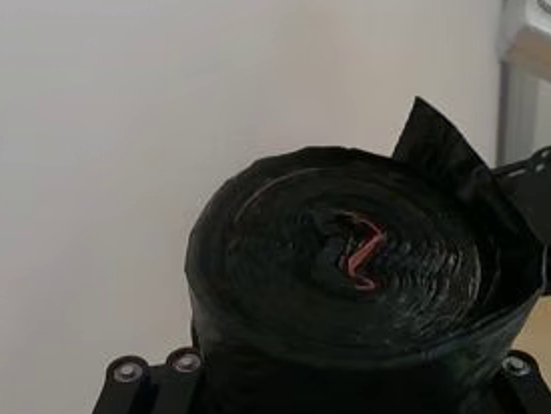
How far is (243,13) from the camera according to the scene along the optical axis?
42.3 centimetres

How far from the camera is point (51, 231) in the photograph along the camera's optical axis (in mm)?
320

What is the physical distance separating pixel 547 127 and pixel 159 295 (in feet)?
2.342

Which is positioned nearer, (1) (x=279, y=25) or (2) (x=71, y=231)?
(2) (x=71, y=231)

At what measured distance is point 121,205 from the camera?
35.8cm

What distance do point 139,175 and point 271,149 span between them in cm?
12.7

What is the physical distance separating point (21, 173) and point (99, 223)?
2.08 inches

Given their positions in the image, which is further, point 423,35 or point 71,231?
point 423,35

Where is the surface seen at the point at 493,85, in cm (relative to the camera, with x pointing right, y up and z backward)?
(26.5, 14.8, -95.5)

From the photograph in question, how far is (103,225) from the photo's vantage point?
34.9cm

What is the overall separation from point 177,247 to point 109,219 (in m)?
0.059

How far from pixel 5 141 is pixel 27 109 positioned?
1.6 centimetres

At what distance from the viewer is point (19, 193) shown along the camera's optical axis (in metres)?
0.301

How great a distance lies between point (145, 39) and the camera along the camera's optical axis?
0.355 metres

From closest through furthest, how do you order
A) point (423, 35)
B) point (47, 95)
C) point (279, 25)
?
point (47, 95) → point (279, 25) → point (423, 35)

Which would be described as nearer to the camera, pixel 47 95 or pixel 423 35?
pixel 47 95

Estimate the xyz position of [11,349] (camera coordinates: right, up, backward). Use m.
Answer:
(-0.104, -0.056, -0.311)

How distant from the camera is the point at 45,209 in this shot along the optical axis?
1.032 ft

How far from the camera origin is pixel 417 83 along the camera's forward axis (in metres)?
0.698

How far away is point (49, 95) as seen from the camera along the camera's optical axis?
308 mm

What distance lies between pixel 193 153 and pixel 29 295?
0.122 meters

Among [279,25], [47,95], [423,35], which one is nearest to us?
[47,95]

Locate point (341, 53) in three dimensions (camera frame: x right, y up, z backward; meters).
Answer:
(0.045, 0.105, -0.542)
